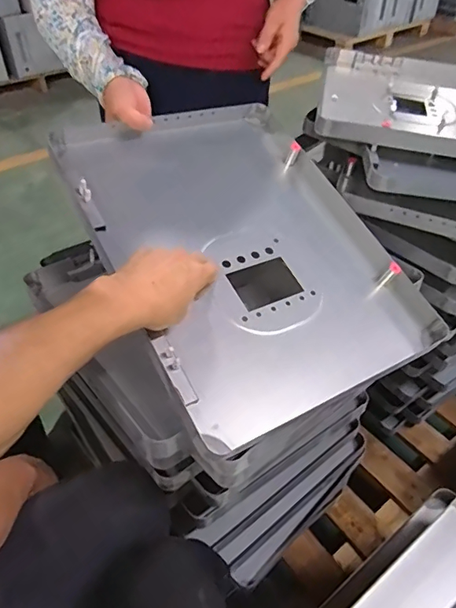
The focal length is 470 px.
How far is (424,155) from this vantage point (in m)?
0.797

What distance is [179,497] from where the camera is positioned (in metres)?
0.617

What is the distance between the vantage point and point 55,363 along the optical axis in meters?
0.357

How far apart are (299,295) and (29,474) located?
0.398 metres

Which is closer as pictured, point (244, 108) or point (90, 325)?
point (90, 325)

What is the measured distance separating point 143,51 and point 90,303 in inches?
23.24

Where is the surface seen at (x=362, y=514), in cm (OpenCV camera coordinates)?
(27.5, 43.1, 96.8)

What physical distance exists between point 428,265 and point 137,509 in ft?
1.824

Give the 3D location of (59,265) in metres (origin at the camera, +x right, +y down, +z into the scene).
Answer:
(-0.242, -0.056, 0.678)

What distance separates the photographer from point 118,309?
1.325ft

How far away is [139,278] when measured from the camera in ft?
1.425

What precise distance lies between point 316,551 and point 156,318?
2.282 feet

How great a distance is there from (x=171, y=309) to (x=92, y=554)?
255mm

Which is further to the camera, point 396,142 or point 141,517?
point 396,142

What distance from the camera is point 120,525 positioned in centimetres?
48.3

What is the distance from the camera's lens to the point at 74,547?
471 mm

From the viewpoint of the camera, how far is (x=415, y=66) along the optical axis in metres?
0.980

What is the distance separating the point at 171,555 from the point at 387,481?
648mm

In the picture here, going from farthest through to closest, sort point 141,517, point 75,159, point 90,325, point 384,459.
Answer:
point 384,459 → point 75,159 → point 141,517 → point 90,325

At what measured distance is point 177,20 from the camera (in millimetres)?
777

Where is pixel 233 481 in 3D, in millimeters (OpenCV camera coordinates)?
(7, 200, 535)

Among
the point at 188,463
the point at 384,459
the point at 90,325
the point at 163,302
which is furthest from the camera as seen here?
the point at 384,459

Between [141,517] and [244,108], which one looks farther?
[244,108]
